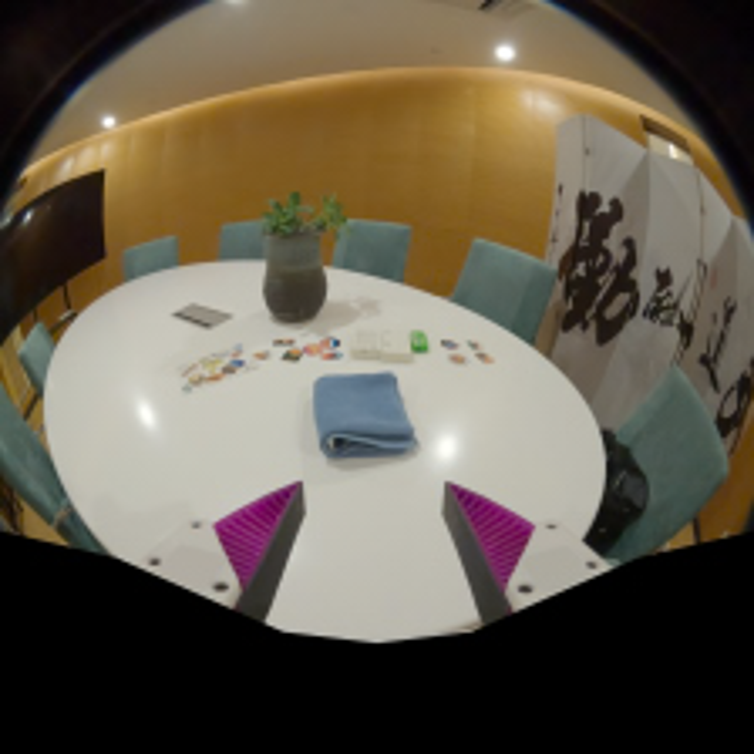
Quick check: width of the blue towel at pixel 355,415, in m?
roughly 0.162 meters
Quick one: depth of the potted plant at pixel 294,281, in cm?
79.4 centimeters or so.
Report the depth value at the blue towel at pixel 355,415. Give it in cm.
It's 50.9 centimeters away.
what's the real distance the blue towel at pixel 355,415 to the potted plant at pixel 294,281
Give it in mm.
approx 488 millimeters
